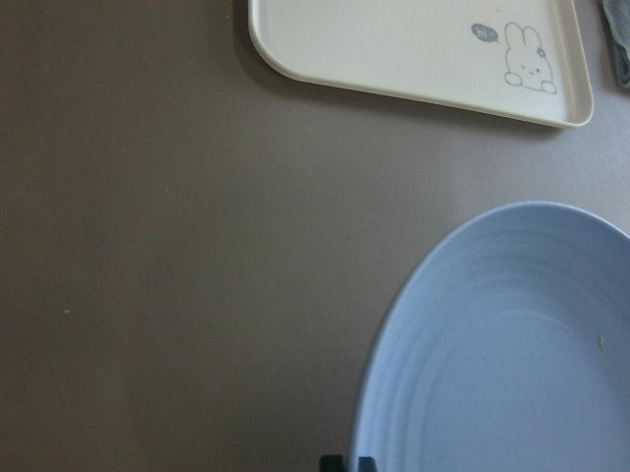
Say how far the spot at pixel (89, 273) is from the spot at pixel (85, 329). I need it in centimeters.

About 2.7 centimetres.

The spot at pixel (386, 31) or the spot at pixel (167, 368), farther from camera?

The spot at pixel (386, 31).

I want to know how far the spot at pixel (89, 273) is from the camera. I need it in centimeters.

About 22.3 centimetres.

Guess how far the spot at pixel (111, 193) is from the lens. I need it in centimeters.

About 23.5 centimetres.

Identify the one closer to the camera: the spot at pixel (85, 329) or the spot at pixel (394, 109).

The spot at pixel (85, 329).

